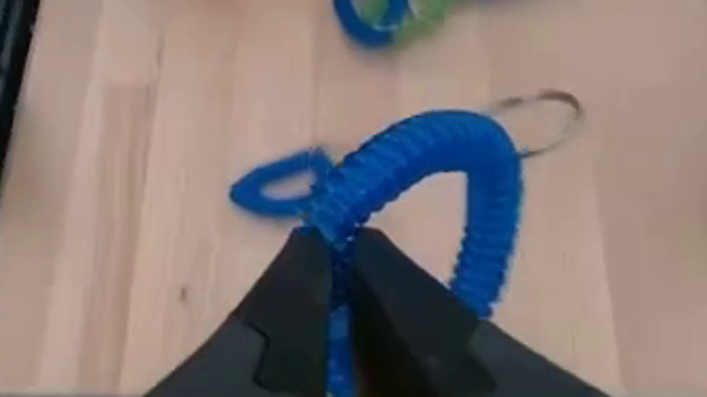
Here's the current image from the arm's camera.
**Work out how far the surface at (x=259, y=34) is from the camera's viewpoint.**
Around 39.7 centimeters

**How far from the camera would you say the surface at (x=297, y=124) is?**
Around 37.5 centimeters

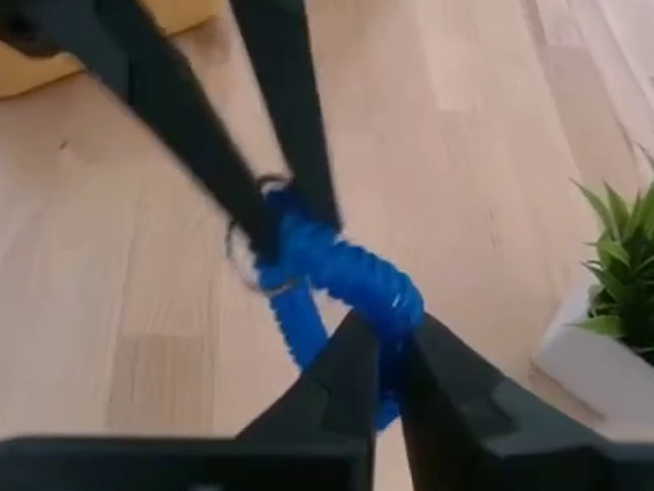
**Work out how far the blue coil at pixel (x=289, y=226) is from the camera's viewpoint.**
Around 9.6 centimeters

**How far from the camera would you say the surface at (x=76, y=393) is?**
Around 23.6 centimeters

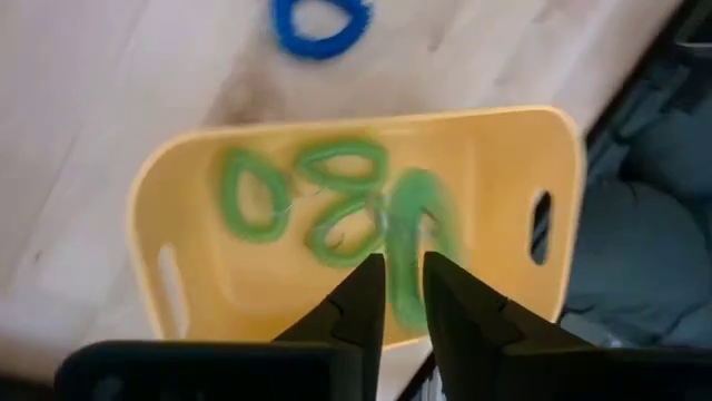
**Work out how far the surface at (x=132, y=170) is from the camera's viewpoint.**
Around 19.7 centimeters

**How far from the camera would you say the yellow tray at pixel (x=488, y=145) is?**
Around 23.0 centimeters

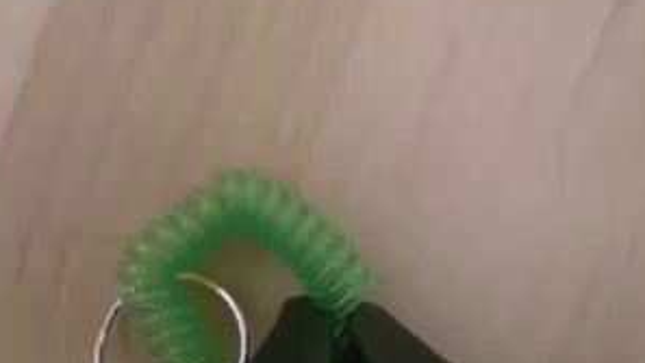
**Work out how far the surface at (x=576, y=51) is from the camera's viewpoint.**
Around 11.0 centimeters

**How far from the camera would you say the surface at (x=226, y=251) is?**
Around 10.6 centimeters

